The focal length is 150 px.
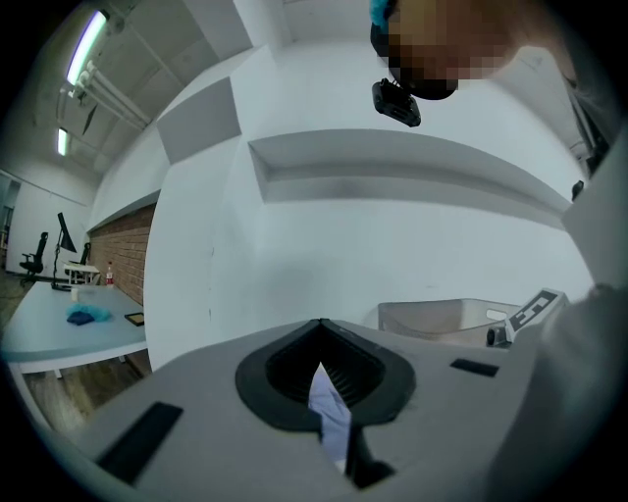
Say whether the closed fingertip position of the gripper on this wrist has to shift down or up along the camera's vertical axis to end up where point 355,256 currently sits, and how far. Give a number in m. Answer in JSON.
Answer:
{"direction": "up", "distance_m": 0.030}

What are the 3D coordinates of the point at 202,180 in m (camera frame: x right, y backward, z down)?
(-0.330, -0.349, -0.199)

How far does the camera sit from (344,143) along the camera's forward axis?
39.3 cm

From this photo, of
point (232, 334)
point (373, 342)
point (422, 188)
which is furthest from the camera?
point (422, 188)

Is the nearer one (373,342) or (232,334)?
(373,342)

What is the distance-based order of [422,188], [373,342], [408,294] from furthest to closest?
[422,188], [408,294], [373,342]

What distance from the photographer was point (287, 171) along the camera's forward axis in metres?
0.521

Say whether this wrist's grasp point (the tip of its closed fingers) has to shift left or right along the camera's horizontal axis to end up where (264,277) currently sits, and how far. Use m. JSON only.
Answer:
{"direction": "left", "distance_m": 0.177}

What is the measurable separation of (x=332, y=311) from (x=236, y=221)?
0.378 meters

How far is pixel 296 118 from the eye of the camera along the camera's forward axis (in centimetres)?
36.7

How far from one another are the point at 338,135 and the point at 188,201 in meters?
0.476

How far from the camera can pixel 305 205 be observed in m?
0.488

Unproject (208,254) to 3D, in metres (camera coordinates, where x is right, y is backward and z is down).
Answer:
(-0.248, -0.300, 0.013)

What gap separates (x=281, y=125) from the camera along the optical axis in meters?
0.370

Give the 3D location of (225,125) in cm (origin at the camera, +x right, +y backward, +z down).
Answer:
(-27.9, -33.5, -38.0)

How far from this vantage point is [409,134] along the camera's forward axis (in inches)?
12.44

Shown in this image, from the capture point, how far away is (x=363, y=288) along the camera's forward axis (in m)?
0.421

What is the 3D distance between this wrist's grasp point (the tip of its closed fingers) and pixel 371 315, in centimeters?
36.4

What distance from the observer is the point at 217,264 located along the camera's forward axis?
0.307 meters

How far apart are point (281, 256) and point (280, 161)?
1.133 ft

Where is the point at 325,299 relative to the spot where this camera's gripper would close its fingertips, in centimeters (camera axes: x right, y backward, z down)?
(2.1, -32.2, 10.0)

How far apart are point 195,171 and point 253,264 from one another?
0.364 m

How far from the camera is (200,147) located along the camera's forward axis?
1.236 feet

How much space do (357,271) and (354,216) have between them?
17.4 cm

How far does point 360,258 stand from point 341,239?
81 mm

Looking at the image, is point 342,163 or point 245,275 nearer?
point 245,275

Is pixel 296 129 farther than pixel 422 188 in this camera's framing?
No
